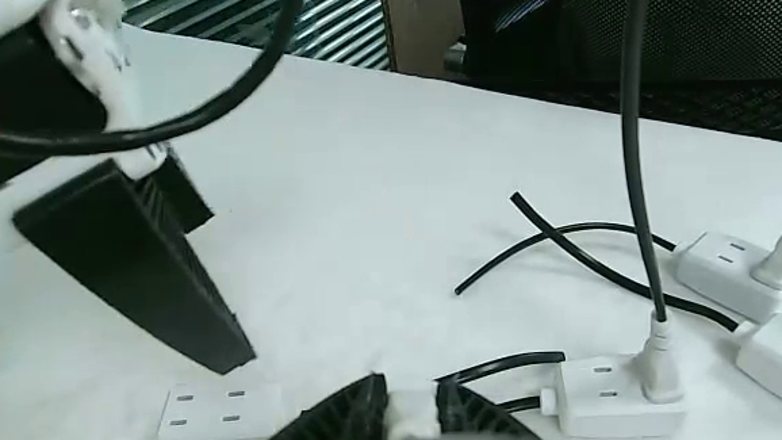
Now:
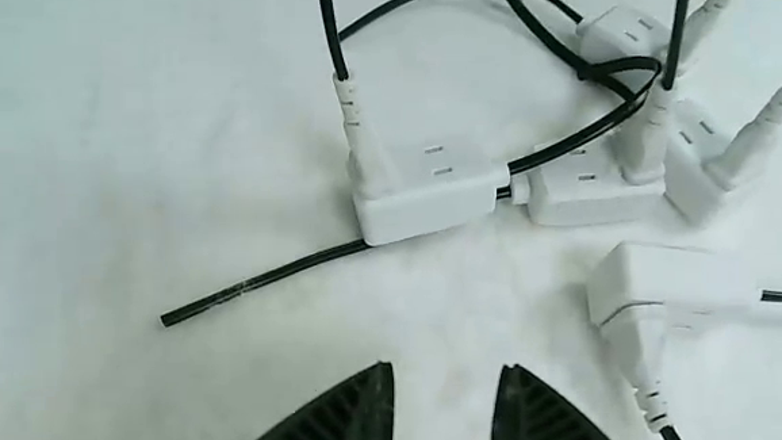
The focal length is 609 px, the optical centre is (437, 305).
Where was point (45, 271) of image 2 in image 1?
out of view
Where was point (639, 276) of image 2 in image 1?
out of view
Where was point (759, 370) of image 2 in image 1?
out of view
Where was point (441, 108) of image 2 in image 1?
[559, 339]
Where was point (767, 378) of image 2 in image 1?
out of view
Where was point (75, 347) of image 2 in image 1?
out of view
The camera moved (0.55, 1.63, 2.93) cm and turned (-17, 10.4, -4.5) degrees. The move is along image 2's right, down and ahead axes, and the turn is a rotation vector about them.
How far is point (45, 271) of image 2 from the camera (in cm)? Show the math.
Match in image 1: out of view, so can't triangulate
Depth by eye: about 20.5 cm
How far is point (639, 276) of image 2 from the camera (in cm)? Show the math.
Match in image 1: out of view, so can't triangulate
Depth by eye: about 20.4 cm
